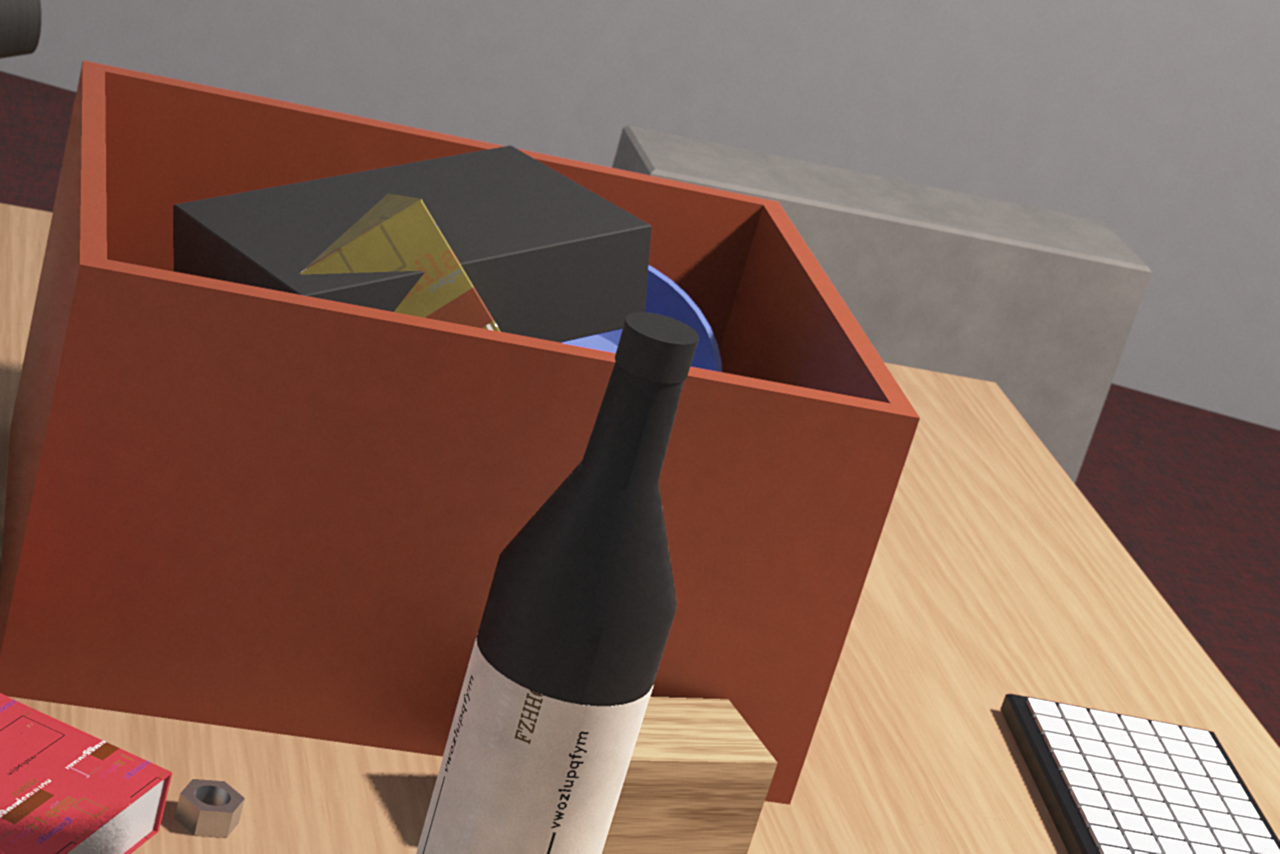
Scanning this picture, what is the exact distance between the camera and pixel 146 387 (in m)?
1.205

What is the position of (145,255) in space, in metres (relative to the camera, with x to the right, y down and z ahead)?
(-0.273, -0.095, 1.482)

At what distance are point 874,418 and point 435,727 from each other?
261 millimetres

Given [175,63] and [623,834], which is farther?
[175,63]

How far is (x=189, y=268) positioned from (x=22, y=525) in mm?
166

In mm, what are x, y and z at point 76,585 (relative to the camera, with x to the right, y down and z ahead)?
(-260, 73, 1240)

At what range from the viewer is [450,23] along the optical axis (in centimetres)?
452.5

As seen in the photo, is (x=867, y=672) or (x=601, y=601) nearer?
(x=601, y=601)

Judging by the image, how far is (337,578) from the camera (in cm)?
126.3

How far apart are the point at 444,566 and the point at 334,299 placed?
13.6 centimetres

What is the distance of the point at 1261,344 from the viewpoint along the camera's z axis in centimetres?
463.6

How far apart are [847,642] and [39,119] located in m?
3.144

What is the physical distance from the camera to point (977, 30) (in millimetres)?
4470

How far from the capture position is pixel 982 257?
2619mm

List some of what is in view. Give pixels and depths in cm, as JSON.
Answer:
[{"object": "nut", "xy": [209, 808], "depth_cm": 119.2}]

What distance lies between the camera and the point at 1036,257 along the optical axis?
2.631m

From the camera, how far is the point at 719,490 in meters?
1.281
